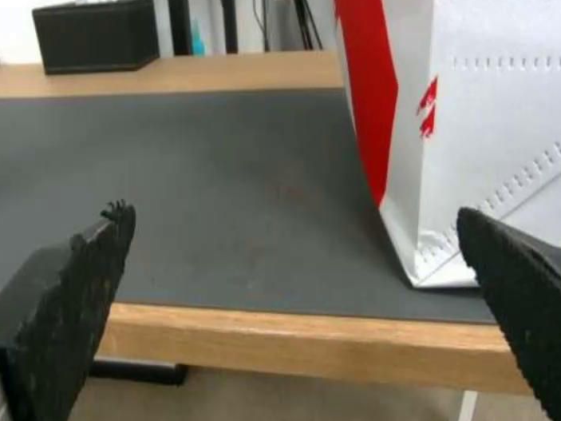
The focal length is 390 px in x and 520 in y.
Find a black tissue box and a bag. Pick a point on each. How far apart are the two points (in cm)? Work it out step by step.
Black tissue box: pixel (98, 37), depth ≈ 74.9 cm
Bag: pixel (492, 47), depth ≈ 20.2 cm
Offset in the image plane ≈ 48.7 cm
Depth offset = 74.9 − 20.2 = 54.7 cm
Total distance = √(offset in the image plane² + depth offset²) = √(48.7² + 54.7²) = 73.2 cm
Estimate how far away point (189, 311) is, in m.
0.260
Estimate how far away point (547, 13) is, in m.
0.193
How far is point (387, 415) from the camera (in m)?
1.100
